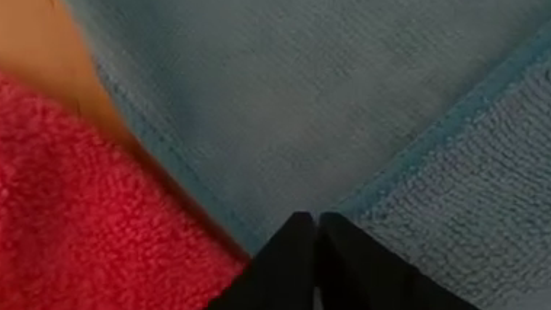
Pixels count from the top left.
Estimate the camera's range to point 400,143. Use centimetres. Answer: 11.5
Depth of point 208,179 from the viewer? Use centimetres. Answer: 12.4
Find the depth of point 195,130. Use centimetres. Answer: 12.5
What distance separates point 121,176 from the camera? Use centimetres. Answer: 11.7
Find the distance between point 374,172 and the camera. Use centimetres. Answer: 11.6
